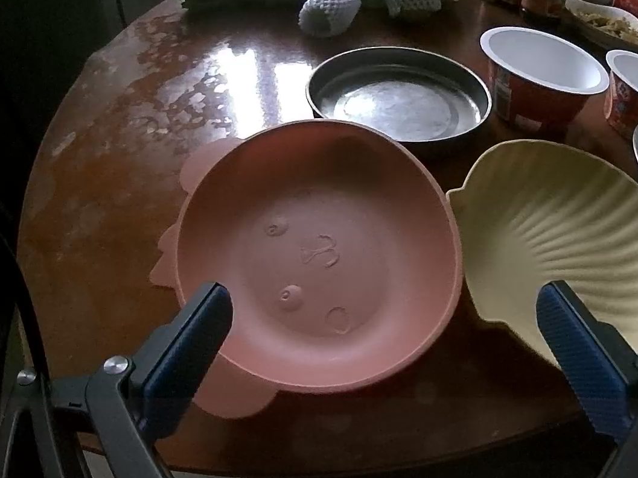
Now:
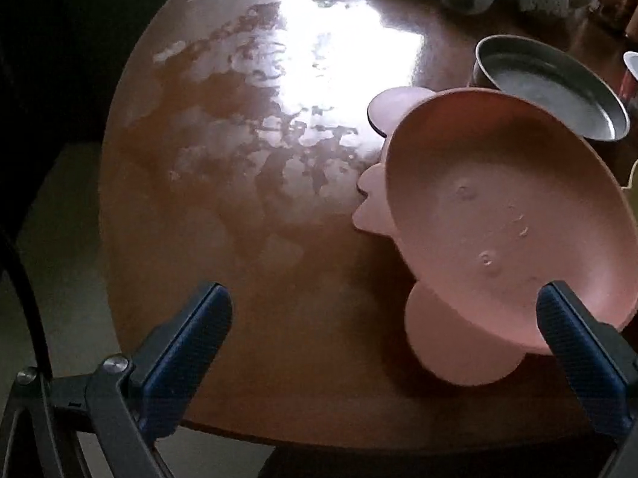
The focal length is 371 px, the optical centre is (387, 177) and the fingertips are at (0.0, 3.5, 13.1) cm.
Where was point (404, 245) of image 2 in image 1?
[184, 295]
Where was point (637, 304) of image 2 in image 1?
[439, 329]
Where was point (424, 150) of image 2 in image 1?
[240, 196]
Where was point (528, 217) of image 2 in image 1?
[339, 244]
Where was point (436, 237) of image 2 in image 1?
[241, 279]
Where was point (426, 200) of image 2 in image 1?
[235, 245]
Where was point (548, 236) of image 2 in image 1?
[359, 261]
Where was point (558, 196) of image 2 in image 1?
[375, 215]
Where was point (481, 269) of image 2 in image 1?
[281, 305]
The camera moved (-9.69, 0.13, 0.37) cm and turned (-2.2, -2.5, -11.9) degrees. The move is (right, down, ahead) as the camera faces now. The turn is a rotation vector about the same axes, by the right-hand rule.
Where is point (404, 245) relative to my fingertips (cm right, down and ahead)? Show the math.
In image 1: (184, 295)
Lens distortion: too large to triangulate
Estimated depth: about 14.3 cm
Right of the camera = (x - centre x) * depth / focal length = (404 - 387) * 14.3 / 371 = 0.7 cm
Down from the camera = (y - centre y) * depth / focal length = (245 - 177) * 14.3 / 371 = 2.6 cm
From the fingertips = (right, down, depth) - fingertips = (0.7, 2.6, 14.3) - (0.0, 3.5, 13.1) = (0.7, -0.9, 1.2) cm
Between the fingers? maybe
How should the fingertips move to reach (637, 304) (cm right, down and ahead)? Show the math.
In image 1: (439, 329)
Lens distortion: too large to triangulate
Estimated depth: about 13.0 cm
Right of the camera: about 11.0 cm
Down from the camera: about 5.6 cm
From the fingertips = (right, down, depth) - fingertips = (11.0, 5.6, 13.0) - (0.0, 3.5, 13.1) = (11.0, 2.1, -0.1) cm
Between the fingers? no
